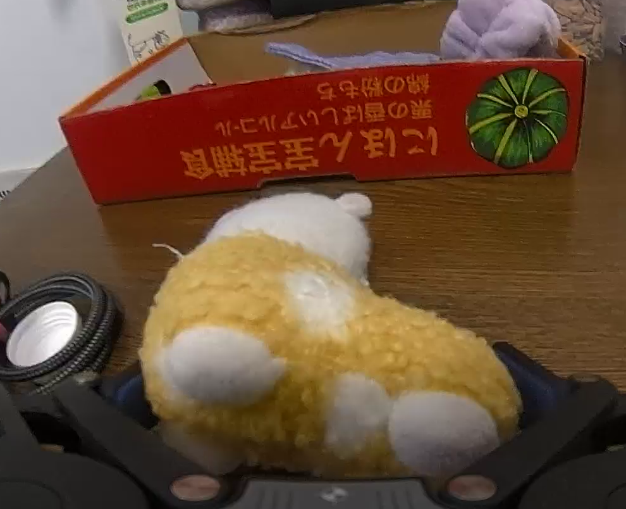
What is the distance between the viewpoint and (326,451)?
86 mm

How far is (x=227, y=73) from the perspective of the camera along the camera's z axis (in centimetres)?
46.8

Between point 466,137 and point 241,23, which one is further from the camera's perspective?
point 241,23

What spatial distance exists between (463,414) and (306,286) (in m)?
0.04

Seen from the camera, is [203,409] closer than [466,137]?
Yes

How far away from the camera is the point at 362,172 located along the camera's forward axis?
0.27 m

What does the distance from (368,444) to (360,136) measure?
0.642 feet

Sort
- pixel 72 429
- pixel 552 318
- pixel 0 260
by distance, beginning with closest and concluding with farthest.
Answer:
pixel 72 429 < pixel 552 318 < pixel 0 260

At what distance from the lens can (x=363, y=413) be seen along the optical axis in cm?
8.5

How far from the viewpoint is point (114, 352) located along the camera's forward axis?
0.20 meters

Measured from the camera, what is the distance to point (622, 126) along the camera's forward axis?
0.925 feet

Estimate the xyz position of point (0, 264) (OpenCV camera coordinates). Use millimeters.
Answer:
(-225, 9, 285)

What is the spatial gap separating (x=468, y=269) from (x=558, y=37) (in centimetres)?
14.7

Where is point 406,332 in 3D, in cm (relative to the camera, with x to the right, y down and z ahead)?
(1.9, 1.6, 9.3)

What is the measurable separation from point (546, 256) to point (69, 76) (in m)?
0.84

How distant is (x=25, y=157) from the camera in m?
0.91

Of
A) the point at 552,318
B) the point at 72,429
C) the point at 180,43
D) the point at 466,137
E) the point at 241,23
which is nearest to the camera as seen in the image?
the point at 72,429

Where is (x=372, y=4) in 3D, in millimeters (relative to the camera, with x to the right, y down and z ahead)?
(59, -256, 432)

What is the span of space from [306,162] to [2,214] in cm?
29.2

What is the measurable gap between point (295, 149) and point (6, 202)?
12.01 inches

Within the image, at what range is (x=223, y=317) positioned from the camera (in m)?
0.09

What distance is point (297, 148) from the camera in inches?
10.34

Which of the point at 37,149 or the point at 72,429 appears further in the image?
the point at 37,149
